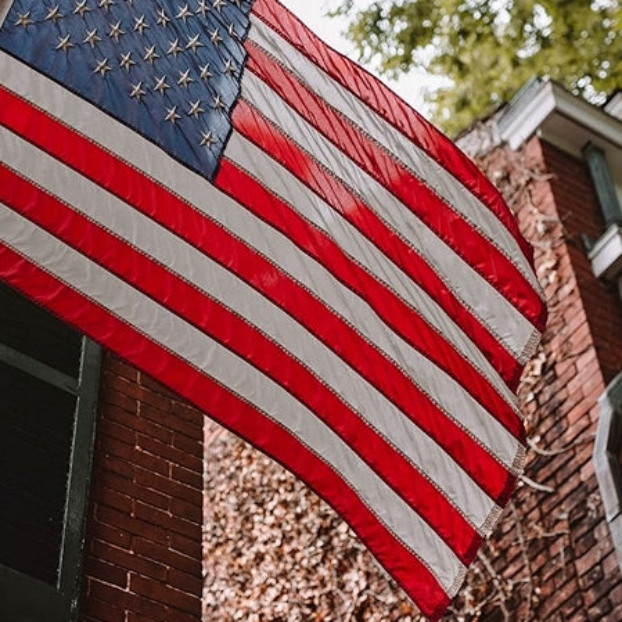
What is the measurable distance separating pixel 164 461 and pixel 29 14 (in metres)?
2.37

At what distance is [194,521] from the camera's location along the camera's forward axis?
5.97 m

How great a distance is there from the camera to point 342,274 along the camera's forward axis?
4915 millimetres

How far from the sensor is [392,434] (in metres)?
4.84

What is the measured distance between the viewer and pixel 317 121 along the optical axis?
16.9 feet

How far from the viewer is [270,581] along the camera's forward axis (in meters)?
10.3

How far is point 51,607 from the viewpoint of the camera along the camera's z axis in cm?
507

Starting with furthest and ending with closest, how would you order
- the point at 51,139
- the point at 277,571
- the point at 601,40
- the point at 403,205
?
1. the point at 601,40
2. the point at 277,571
3. the point at 403,205
4. the point at 51,139

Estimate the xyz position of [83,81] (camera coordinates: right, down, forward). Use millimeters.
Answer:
(-743, -752, 4436)

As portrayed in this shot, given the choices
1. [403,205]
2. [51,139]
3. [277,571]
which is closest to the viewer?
[51,139]

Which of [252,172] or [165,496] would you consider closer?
[252,172]

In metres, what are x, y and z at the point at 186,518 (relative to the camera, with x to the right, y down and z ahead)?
(-0.54, 0.89, 5.94)

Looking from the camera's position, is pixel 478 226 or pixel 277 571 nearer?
pixel 478 226

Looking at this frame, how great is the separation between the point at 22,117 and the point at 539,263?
5.87 metres

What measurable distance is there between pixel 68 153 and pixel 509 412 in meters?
1.97

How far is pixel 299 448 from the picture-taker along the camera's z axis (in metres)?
4.61

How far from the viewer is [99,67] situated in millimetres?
4504

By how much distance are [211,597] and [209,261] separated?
6.57 metres

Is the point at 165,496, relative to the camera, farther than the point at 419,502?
Yes

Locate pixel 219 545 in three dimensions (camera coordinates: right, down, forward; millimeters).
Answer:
(-726, 1853, 10971)

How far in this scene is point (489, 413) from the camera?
16.9 feet

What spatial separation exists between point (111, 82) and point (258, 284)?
2.75 ft

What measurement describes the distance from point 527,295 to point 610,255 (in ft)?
12.9
